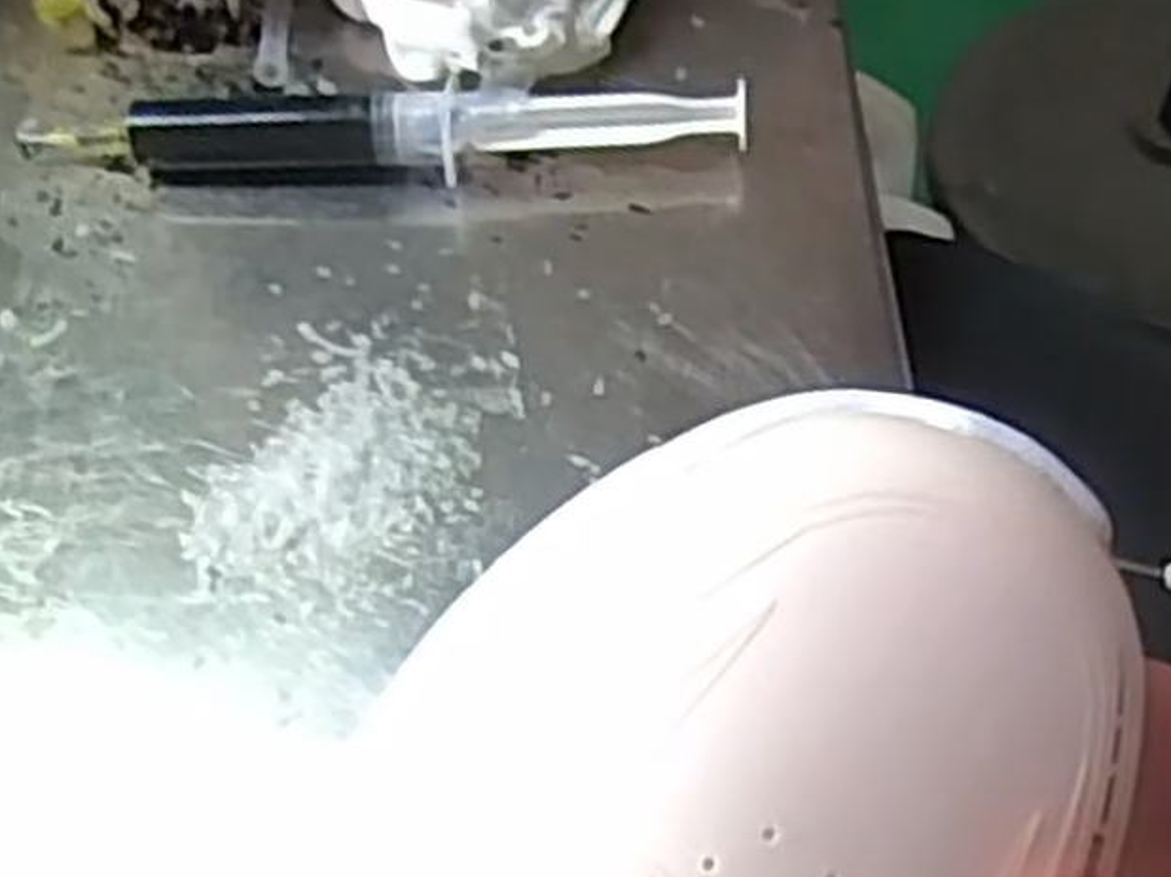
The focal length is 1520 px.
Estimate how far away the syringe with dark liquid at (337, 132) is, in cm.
36.3
